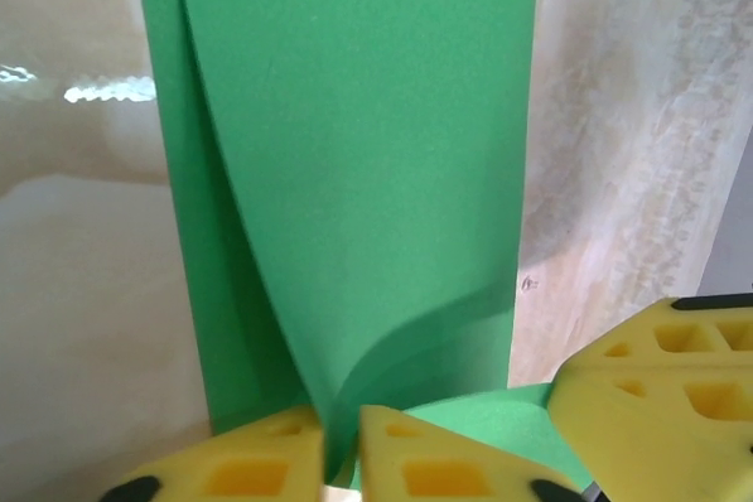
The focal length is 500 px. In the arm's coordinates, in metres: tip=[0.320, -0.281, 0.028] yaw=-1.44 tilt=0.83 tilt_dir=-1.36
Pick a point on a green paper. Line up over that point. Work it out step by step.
Green paper: pixel (358, 68)
Spot straight below the gripper: (310, 404)
Error right in the image ~ 0.016 m
Error up in the image ~ 0.062 m
Image right, in the arm's axes = (cos(yaw), sin(yaw)) = (cos(-1.44), sin(-1.44)) = (0.130, -0.991)
Image up, in the arm's axes = (-sin(yaw), cos(yaw)) = (0.991, 0.130)
Move = error right * image right + error up * image up = 0.016 * (0.130, -0.991) + 0.062 * (0.991, 0.130) = (0.064, -0.008) m
Target = tip + move = (0.320, -0.281) + (0.064, -0.008) = (0.384, -0.289) m
Length of the move = sqrt(0.064**2 + (-0.008)**2) = 0.064 m
Lined up already (within 0.02 m)? 0.064 >= 0.02, so no
